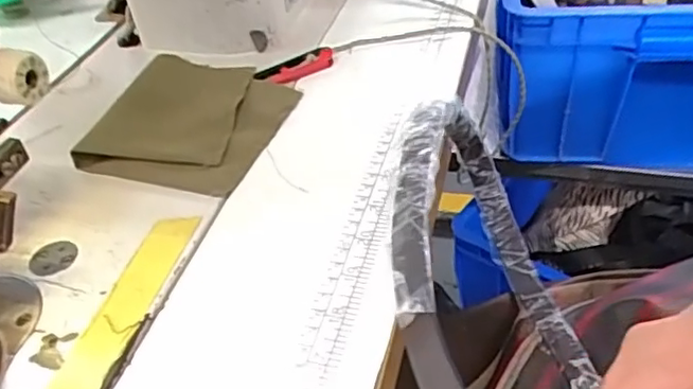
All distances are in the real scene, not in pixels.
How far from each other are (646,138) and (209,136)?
0.52 metres

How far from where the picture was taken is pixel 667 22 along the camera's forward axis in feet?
2.03

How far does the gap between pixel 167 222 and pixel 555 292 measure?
0.811 ft

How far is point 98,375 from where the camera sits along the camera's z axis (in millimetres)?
282

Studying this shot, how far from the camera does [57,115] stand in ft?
1.46

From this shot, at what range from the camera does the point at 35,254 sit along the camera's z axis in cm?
34.3

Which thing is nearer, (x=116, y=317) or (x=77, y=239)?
(x=116, y=317)

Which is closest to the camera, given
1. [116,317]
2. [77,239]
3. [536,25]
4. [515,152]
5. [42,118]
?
[116,317]

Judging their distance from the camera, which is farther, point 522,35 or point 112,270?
point 522,35

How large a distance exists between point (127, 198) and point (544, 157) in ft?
1.68

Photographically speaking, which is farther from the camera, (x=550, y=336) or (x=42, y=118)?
(x=42, y=118)

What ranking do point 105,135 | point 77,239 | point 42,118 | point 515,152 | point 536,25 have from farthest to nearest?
point 515,152
point 536,25
point 42,118
point 105,135
point 77,239

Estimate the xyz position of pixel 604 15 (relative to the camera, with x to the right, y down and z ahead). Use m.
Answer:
(0.249, -0.173, 0.624)

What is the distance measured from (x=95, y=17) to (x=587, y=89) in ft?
1.58

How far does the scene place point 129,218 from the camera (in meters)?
0.36

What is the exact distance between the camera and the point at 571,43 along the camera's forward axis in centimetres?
63.8

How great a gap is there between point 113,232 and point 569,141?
21.00 inches

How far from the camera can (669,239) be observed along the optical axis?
3.032ft

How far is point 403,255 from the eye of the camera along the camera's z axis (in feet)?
0.80

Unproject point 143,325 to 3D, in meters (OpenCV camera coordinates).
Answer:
(-0.095, 0.061, 0.303)

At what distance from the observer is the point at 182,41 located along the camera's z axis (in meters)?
0.49

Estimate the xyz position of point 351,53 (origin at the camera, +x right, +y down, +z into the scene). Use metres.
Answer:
(0.003, -0.103, 0.472)

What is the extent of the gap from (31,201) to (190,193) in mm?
94
